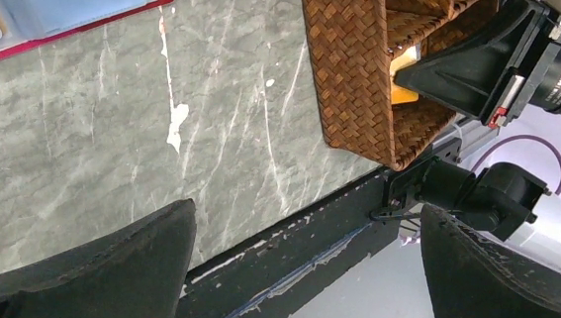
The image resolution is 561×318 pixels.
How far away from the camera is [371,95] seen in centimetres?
32.6

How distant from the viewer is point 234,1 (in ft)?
0.952

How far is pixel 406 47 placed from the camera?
319 millimetres

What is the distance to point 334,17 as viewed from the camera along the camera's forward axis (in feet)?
1.019

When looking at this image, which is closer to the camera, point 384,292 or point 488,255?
point 488,255

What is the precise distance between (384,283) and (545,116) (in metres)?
0.414

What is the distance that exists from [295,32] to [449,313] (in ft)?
0.887

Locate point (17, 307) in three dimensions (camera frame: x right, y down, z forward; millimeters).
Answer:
(-39, 22, 68)

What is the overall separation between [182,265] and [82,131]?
0.145 meters

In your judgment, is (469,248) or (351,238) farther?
(351,238)

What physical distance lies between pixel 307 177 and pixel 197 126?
0.141 meters

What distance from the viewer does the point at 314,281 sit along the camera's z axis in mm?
472

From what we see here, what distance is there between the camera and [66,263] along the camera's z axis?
9.4 centimetres

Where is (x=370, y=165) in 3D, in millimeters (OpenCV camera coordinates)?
(105, 8, 485)

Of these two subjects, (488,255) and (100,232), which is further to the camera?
(100,232)

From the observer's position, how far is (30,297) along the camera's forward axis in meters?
0.072

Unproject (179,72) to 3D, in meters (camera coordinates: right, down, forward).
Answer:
(-0.063, -0.055, 0.280)

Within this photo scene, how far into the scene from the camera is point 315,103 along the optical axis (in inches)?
15.03

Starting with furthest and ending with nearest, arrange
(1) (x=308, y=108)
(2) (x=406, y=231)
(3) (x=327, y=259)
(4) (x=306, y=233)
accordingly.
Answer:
(2) (x=406, y=231) > (3) (x=327, y=259) > (4) (x=306, y=233) > (1) (x=308, y=108)

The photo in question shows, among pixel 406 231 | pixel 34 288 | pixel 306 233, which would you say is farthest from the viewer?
pixel 406 231

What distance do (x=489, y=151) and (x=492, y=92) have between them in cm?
49.2

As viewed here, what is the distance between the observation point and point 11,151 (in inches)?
9.07

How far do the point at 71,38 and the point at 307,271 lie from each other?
1.049 feet
